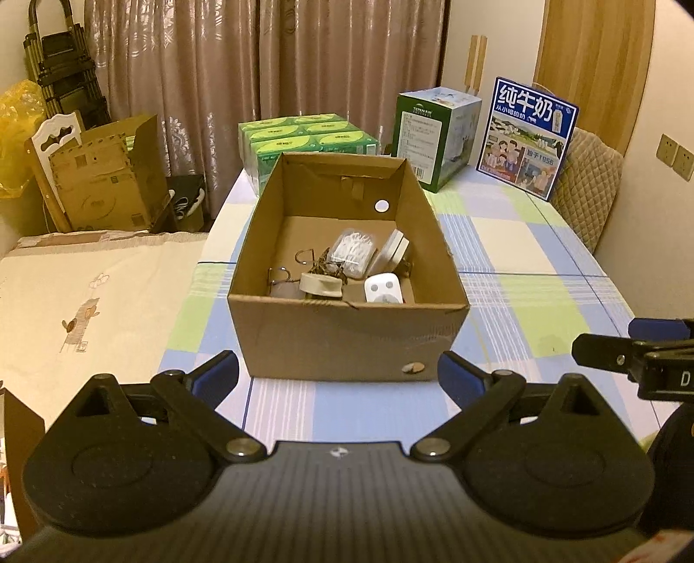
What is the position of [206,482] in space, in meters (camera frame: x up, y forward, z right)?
(-0.038, 0.047, -0.024)

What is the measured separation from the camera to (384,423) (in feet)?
1.018

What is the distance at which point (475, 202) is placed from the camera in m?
0.670

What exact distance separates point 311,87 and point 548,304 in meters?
1.429

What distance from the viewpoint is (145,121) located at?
90.4cm

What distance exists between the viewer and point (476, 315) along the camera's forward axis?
1.412 feet

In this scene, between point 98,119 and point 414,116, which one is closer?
point 414,116

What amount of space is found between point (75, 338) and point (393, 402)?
0.814m

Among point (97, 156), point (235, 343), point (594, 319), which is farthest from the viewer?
point (97, 156)

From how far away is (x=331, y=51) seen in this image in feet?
4.164

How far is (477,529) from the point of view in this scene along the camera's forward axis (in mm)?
36

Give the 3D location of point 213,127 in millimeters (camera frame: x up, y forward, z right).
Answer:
(772, 1471, -653)

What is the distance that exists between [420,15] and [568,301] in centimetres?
145.6

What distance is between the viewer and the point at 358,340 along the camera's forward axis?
0.289 m

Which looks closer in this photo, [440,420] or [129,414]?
[129,414]

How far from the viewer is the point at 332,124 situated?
28.26 inches

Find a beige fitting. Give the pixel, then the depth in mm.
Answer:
(322, 285), 379 mm

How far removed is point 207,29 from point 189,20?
0.127 m
